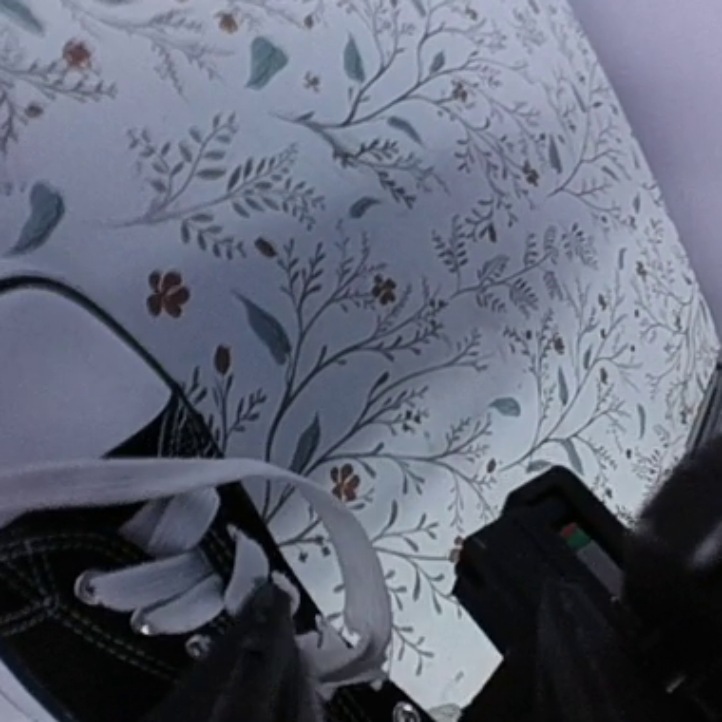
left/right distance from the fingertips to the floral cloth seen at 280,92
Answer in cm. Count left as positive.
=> 6.1
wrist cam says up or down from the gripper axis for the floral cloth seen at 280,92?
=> up
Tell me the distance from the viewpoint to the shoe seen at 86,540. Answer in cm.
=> 12.6
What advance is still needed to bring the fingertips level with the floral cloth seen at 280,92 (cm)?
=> 21.9
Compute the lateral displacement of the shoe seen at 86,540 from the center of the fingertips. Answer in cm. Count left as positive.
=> 7.5
